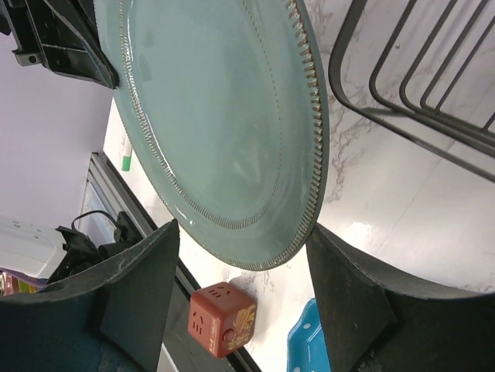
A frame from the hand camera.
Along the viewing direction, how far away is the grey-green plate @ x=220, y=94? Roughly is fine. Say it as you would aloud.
seven inches
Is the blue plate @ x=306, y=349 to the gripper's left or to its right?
right
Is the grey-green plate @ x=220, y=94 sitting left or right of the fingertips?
left
